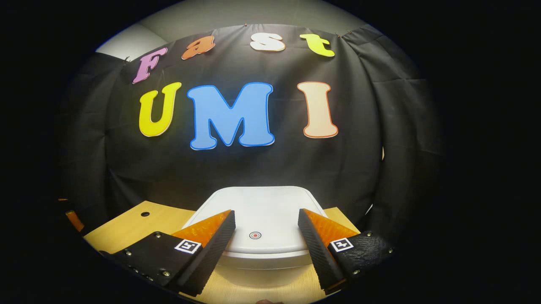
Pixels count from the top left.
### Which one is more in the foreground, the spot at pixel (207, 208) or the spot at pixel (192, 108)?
The spot at pixel (207, 208).

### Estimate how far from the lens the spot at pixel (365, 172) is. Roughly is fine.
55 centimetres.

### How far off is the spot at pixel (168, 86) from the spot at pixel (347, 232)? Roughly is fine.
80 centimetres.

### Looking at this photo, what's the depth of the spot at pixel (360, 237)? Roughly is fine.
6 centimetres.

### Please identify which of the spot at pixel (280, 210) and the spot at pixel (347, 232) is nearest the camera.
The spot at pixel (347, 232).

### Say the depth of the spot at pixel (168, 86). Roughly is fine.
44 centimetres.

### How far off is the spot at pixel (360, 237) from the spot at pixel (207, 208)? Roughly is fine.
22 centimetres.

